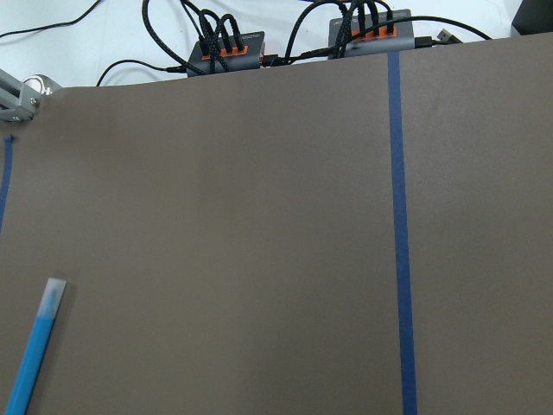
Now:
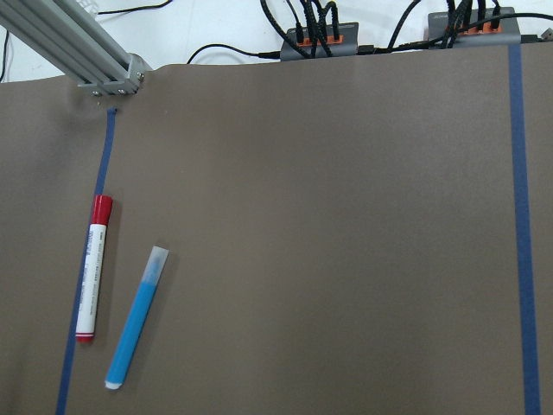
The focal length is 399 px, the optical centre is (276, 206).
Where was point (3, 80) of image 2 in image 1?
out of view
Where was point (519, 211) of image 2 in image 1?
[398, 220]
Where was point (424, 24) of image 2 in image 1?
[327, 31]
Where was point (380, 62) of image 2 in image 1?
[268, 76]
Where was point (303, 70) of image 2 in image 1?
[196, 88]
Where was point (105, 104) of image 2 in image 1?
[3, 132]
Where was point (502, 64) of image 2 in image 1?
[381, 73]
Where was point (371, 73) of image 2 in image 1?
[259, 87]
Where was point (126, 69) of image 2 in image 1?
[17, 96]
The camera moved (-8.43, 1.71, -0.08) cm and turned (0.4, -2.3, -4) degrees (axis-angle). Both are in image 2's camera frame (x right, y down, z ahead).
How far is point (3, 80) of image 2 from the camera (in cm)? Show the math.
Match in image 1: out of view, so can't triangulate
Estimated depth ≈ 66.7 cm
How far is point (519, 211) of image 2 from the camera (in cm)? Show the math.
Match in image 1: (398, 220)
Lens distortion: small
With the camera's turn undone = (398, 220) rotated by (-0.4, 2.3, 4) degrees = (414, 232)
Shift in x = 414 − 519 = -105 px
Pixels from centre = 414 − 276 = 138 px
Depth = (focal length × move right − pixels from centre × move ahead) ÷ shift = (399 × (-8.43) − 138 × (-0.08)) ÷ (-105) = (-3363.57 − (-11.04)) ÷ (-105) = -3352.53 ÷ (-105) = 31.9 cm
